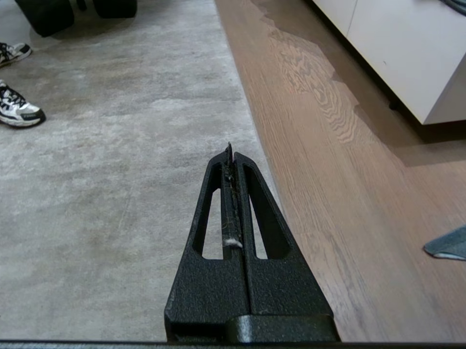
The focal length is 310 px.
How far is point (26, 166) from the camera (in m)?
1.069
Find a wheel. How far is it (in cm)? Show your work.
Pixel: (49, 23)
Endpoints: (26, 18), (74, 18)
Apparent size = 74 - 26 = 48 px
True size ≈ 24.5 cm
Distance = focal length × true size / apparent size = 310 × 24.5 / 48 = 158.2 cm
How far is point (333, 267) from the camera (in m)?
0.785
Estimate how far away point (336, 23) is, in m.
1.401
